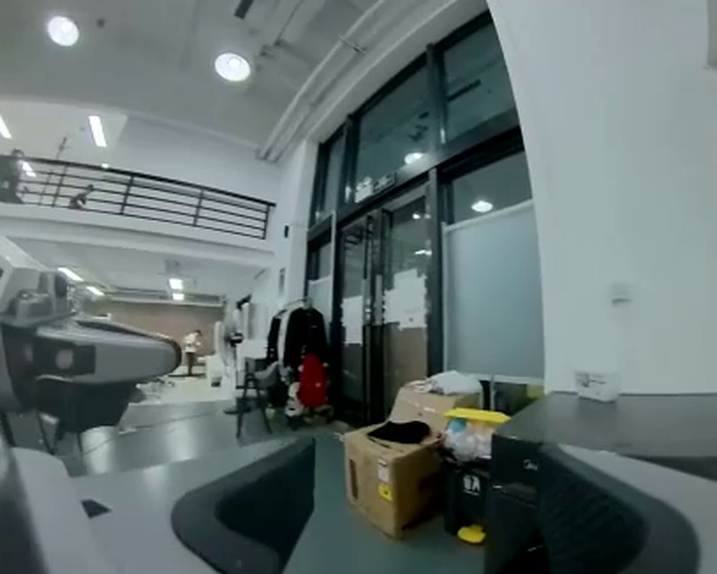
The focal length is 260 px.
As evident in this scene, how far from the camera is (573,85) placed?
3.381ft

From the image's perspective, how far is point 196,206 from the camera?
4729 mm

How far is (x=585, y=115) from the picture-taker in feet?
3.210

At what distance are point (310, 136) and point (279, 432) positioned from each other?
182.62 inches

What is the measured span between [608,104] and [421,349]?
2150mm

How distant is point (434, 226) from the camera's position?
7.137ft

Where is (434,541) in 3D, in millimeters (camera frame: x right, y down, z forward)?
(295, 1239, 925)

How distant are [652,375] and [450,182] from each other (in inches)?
83.90

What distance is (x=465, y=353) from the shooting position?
182.3 cm

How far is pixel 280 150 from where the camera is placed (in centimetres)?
524.0

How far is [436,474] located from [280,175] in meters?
5.821

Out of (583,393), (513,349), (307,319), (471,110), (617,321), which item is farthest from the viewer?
(307,319)

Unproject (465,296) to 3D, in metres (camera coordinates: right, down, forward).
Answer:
(0.808, 0.066, 1.898)

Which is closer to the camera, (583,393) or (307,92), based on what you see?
(583,393)

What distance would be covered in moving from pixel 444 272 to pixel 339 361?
5.931 ft

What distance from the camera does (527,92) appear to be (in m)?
1.284

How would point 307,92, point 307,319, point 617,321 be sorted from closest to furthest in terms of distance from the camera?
point 617,321 < point 307,319 < point 307,92

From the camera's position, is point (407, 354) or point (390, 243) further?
point (390, 243)

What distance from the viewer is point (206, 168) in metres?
4.933

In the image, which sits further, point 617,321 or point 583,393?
point 617,321

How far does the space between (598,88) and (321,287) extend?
12.130 ft

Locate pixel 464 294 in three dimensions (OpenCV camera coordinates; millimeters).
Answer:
(798, 53, 1910)

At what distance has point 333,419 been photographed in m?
3.094
